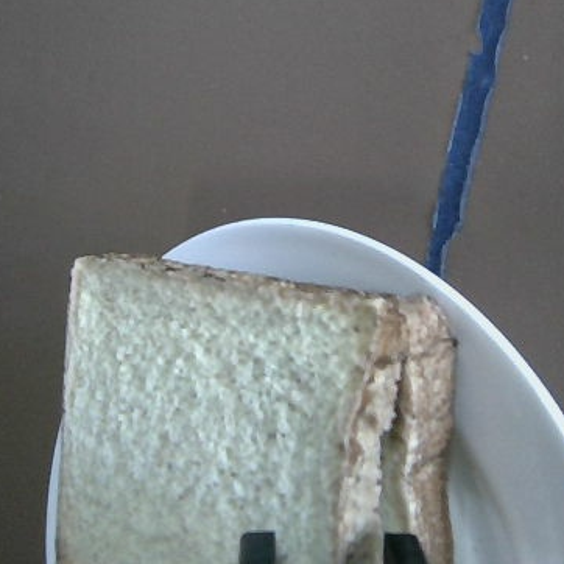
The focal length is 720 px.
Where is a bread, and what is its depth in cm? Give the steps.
Pixel: (234, 401)
Endpoints: (254, 529), (257, 276)
Span in pixels = √((257 − 254)² + (529 − 276)²) = 253 px
True span ≈ 5.6 cm
Depth = focal length × true span ÷ span in pixels = 720 × 5.6 ÷ 253 = 15.9 cm
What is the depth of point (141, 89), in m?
0.317
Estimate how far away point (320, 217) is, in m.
0.241
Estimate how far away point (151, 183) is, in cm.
30.3
